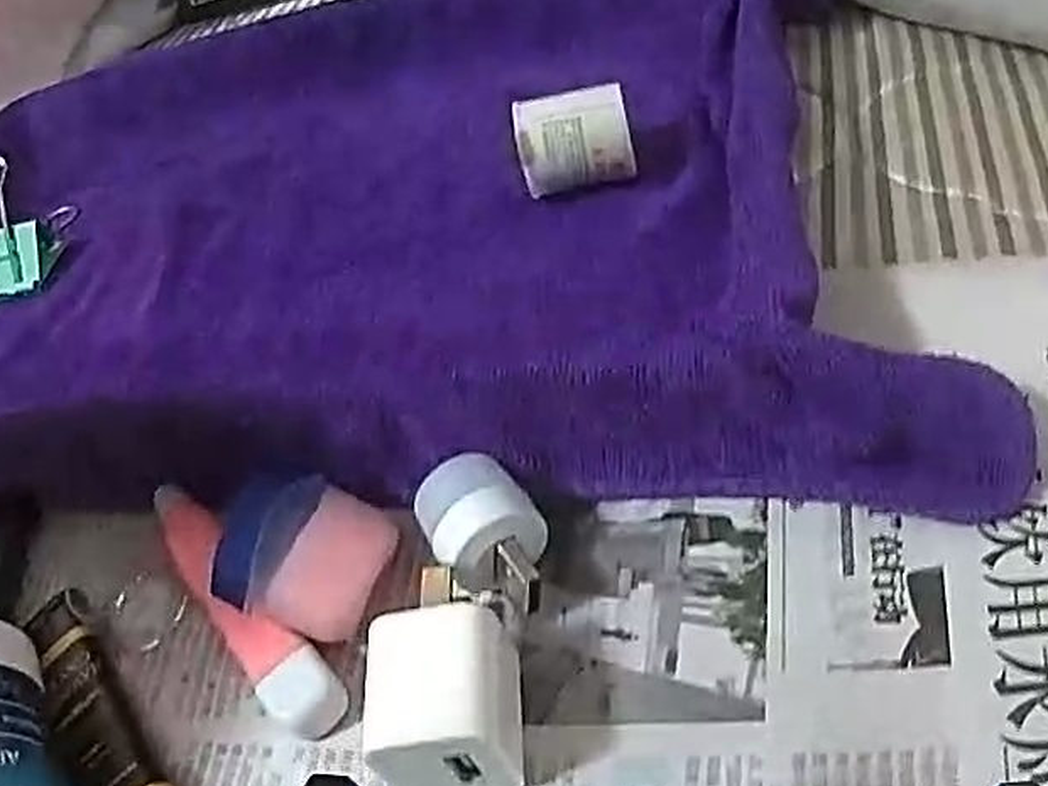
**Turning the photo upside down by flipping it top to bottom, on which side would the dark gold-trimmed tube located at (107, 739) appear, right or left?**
left

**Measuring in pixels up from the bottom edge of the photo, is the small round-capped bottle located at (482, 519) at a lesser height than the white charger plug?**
no

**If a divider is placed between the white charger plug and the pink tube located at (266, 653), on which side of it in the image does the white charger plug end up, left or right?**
right

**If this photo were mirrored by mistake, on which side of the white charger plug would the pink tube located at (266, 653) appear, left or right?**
right

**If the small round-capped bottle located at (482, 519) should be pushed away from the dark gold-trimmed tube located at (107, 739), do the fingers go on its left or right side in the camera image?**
left

